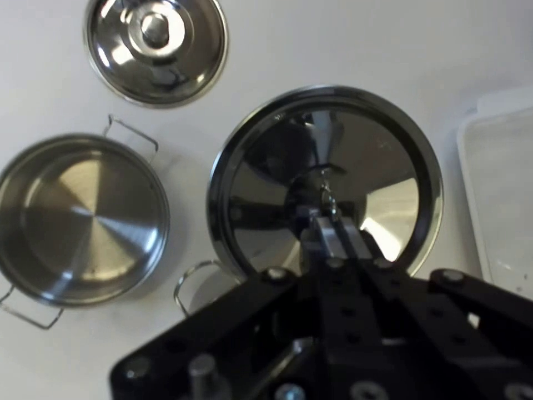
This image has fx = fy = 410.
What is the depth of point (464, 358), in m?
0.083
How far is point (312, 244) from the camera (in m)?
0.156
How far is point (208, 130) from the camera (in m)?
0.281
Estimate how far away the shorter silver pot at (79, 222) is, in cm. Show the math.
Real span ≈ 9.9 cm
Opposite edges: (49, 138), (103, 301)
Span in pixels = sqrt((103 - 49)^2 + (301 - 138)^2) = 172 px
Depth = focal length * real span / span in pixels = 410 * 9.9 / 172 = 23.6 cm
